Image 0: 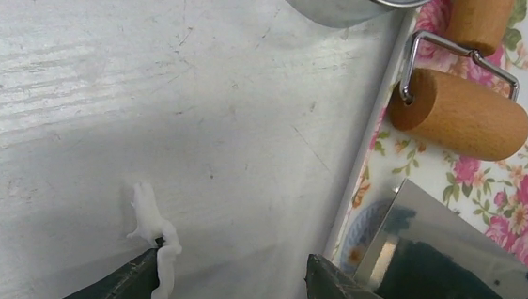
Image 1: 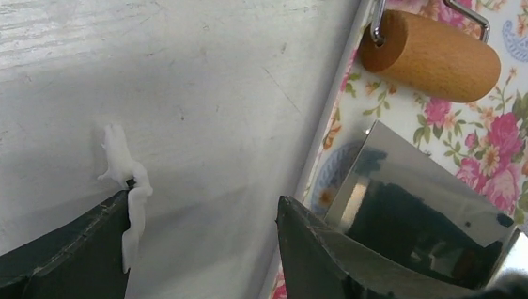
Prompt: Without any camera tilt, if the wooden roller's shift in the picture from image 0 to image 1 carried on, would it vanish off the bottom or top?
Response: top

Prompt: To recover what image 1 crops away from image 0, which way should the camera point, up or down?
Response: up

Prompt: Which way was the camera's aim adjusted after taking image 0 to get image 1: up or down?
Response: down

